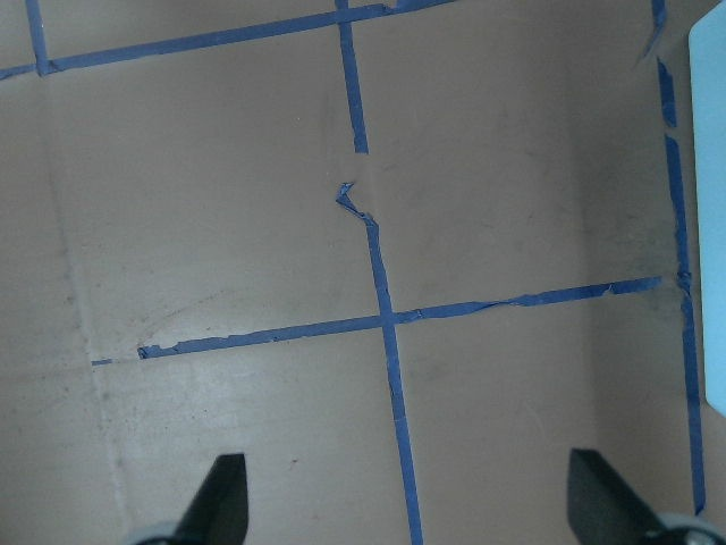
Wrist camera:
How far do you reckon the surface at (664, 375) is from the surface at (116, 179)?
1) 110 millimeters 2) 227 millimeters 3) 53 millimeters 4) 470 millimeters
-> 4
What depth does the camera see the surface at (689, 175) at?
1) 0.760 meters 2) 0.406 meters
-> 2
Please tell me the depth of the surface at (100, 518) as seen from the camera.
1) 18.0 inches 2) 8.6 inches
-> 1
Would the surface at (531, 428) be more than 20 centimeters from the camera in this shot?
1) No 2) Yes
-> 2
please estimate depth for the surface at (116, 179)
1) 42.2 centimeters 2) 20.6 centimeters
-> 1
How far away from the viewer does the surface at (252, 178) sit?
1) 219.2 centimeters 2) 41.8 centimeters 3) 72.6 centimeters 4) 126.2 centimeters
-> 2
